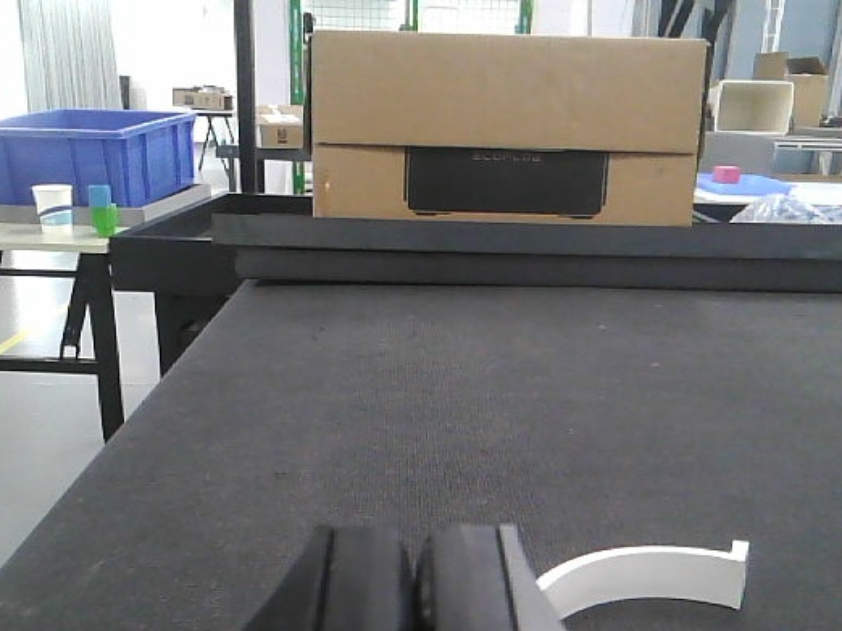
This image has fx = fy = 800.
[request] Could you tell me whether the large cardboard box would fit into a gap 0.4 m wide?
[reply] Yes.
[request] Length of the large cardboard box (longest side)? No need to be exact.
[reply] 0.45 m.
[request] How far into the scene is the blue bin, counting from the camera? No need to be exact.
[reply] 1.39 m.
